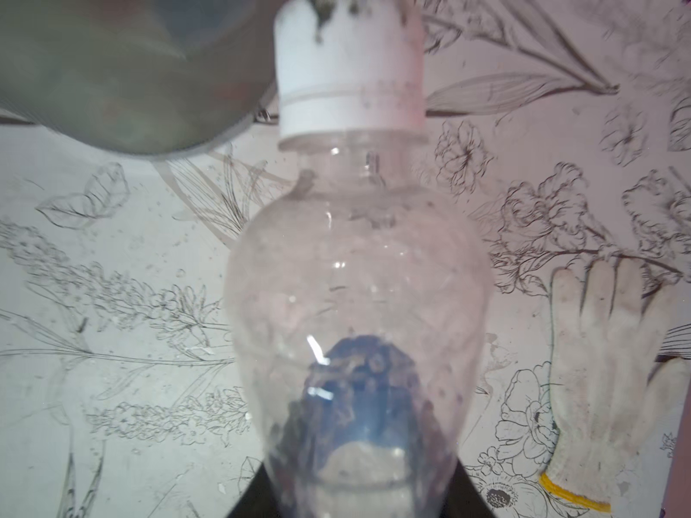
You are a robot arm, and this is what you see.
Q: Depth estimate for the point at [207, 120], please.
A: 20.9 cm
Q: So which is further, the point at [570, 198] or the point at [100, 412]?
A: the point at [570, 198]
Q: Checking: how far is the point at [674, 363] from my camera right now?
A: 27.3 cm
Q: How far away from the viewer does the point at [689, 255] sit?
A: 28.3 cm
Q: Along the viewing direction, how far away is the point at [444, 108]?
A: 26.2 cm
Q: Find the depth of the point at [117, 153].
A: 23.8 cm
